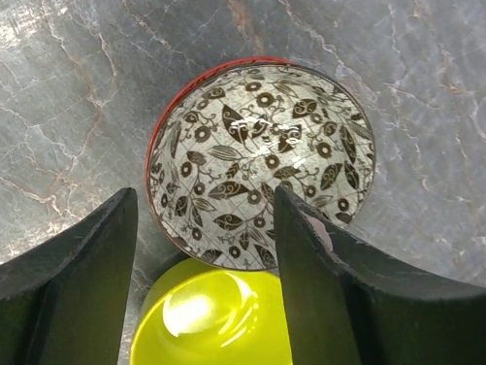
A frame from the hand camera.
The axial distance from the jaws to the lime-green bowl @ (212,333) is 7 mm.
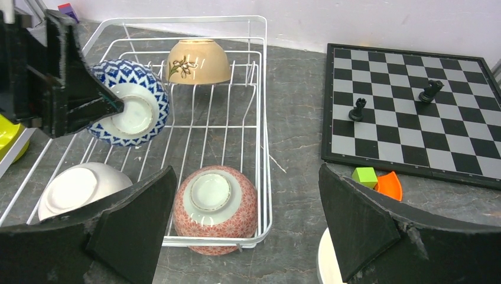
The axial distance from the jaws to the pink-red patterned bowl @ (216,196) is 55 mm.
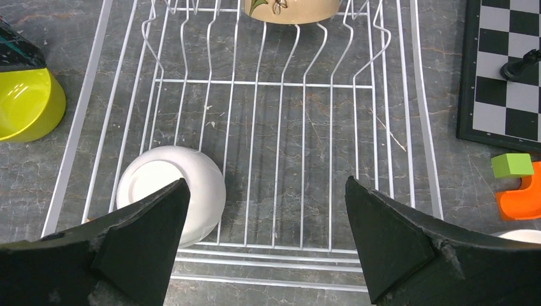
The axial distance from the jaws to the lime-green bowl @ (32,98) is 205 mm.
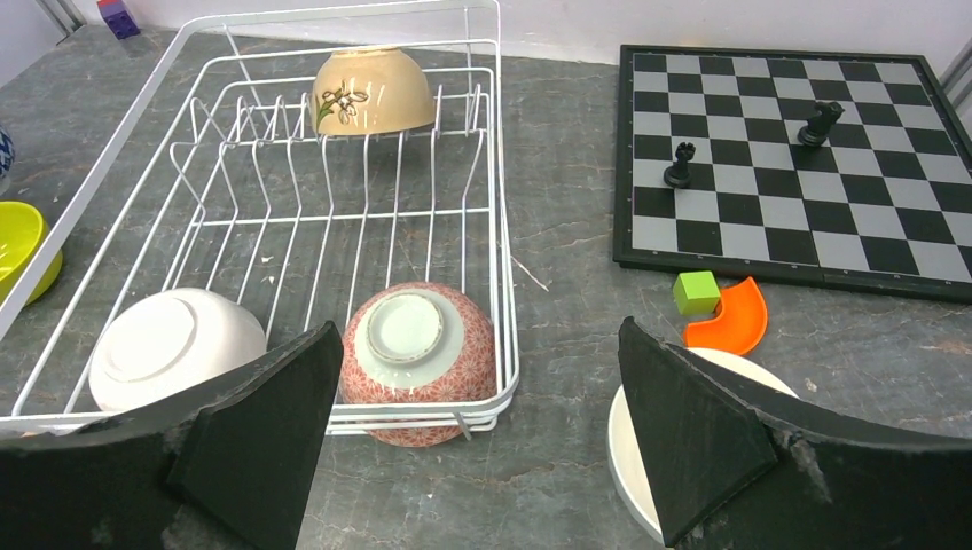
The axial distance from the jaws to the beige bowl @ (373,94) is 294 mm.
